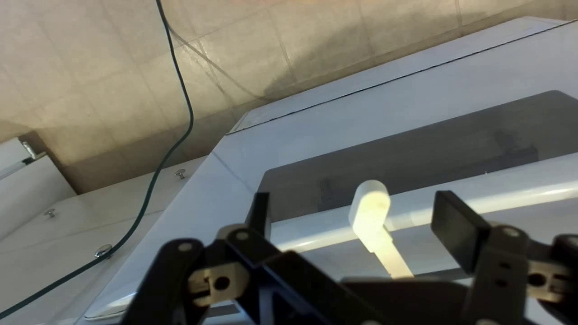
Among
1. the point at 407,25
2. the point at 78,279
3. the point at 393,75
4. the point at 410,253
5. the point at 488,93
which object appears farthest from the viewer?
the point at 407,25

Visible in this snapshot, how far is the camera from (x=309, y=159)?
1.647 ft

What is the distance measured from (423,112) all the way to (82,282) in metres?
0.620

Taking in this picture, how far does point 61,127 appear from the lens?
1.224 m

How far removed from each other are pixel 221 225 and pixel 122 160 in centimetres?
99.3

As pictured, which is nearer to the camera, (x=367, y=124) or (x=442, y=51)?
(x=367, y=124)

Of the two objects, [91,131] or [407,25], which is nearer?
[407,25]

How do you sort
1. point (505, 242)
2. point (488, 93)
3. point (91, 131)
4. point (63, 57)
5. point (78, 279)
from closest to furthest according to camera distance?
1. point (505, 242)
2. point (488, 93)
3. point (78, 279)
4. point (63, 57)
5. point (91, 131)

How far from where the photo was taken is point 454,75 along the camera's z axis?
595mm

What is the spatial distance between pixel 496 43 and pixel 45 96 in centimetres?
138.1

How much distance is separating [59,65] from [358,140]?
3.643 ft

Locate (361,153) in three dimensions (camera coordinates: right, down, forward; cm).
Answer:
(9.8, -1.5, 45.6)

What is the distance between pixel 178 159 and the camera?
1.199 meters

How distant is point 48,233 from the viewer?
0.891m

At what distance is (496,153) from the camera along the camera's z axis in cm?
34.7

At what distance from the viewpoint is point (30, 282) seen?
2.132 feet

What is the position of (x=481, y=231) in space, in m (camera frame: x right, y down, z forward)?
(0.071, 0.025, 0.125)

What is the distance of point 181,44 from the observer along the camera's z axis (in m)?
1.018

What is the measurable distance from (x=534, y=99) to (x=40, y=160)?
148.2cm

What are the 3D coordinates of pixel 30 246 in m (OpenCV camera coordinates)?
(-0.665, 0.209, 0.845)

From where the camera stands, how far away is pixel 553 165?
0.737ft

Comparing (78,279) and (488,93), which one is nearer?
(488,93)

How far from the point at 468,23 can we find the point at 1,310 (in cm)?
120.7
